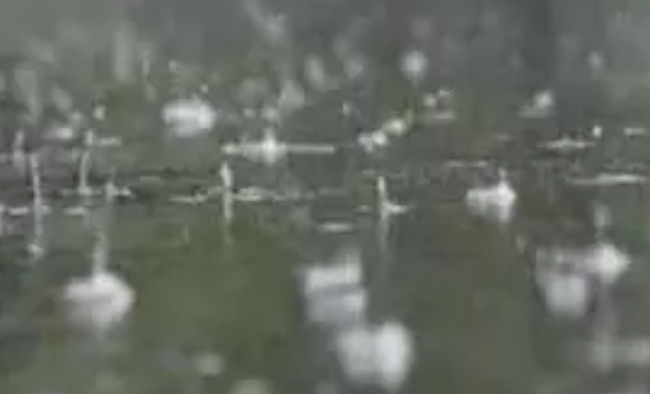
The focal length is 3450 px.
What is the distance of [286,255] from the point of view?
284 inches

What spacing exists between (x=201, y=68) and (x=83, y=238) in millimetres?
6127

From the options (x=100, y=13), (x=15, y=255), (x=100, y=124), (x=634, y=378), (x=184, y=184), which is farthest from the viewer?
(x=100, y=13)

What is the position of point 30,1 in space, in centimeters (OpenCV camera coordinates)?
(-176, -117, 2051)

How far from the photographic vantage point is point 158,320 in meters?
6.29

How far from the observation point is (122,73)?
44.7 ft

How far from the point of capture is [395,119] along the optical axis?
10.7 metres

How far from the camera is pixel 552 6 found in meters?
17.4

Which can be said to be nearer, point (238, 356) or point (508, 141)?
point (238, 356)

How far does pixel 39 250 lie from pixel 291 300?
1.08 metres

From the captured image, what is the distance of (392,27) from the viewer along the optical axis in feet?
52.7

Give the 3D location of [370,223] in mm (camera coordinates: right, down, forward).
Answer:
(103, 59, 7748)

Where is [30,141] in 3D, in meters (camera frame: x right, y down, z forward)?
(-0.89, -0.17, 10.39)

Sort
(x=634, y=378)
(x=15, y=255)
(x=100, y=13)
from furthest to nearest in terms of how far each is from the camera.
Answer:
1. (x=100, y=13)
2. (x=15, y=255)
3. (x=634, y=378)

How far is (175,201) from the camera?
8.38m

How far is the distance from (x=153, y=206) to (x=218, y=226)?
45cm

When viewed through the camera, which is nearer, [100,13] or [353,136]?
[353,136]

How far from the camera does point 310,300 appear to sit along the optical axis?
646 centimetres

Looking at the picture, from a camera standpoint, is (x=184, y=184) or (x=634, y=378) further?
(x=184, y=184)

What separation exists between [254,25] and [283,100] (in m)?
5.13

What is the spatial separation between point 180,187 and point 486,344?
119 inches

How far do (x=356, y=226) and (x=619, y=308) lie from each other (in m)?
1.50

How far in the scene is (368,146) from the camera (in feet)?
32.1
